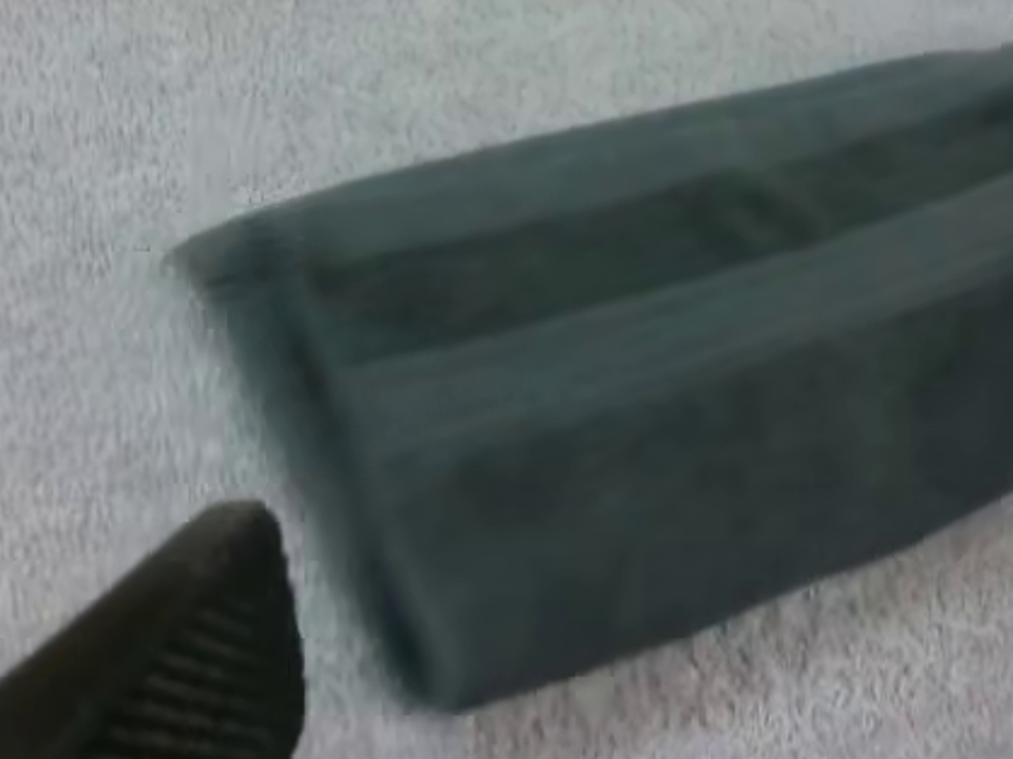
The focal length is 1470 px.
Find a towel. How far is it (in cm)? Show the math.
Pixel: (639, 375)
Endpoints: (666, 112), (829, 572)
Apparent size = sqrt((829 - 666)^2 + (572 - 112)^2) = 488 px
True size ≈ 13.8 cm
Distance = focal length * true size / apparent size = 1470 * 13.8 / 488 = 41.6 cm
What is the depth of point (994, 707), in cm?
37.1
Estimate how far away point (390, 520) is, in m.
0.334
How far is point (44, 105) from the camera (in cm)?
35.2
